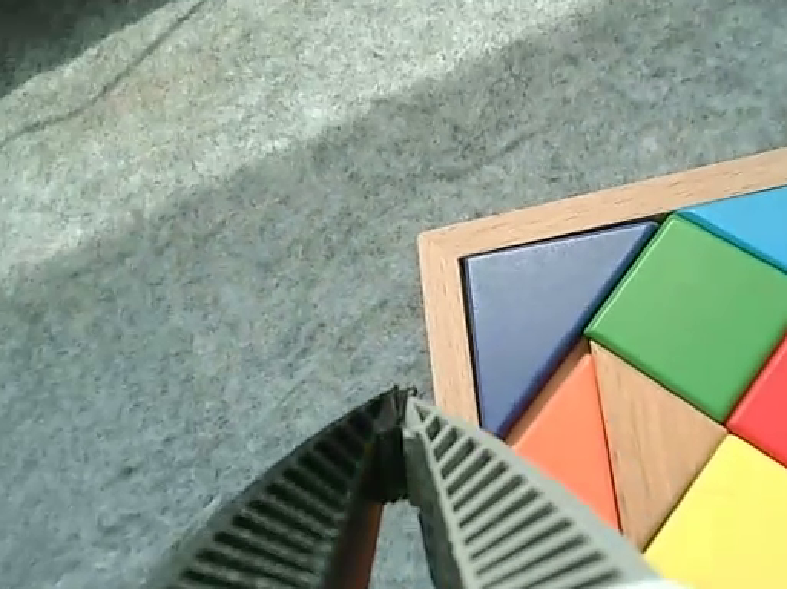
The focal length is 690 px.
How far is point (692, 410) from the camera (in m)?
0.148
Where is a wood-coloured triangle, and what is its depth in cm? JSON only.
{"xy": [654, 433], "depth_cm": 14.9}
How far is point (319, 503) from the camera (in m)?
0.098
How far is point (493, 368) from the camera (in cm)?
16.5
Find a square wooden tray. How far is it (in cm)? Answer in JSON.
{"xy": [445, 322], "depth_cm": 17.1}
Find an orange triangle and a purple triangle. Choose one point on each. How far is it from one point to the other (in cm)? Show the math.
Orange triangle: pixel (568, 447), depth ≈ 15.3 cm
Purple triangle: pixel (533, 299), depth ≈ 16.6 cm
Gap in the image plane ≈ 3.3 cm
Depth gap = 16.6 - 15.3 = 1.3 cm
Distance = √(gap in the image plane² + depth gap²) = √(3.3² + 1.3²) = 3.5 cm
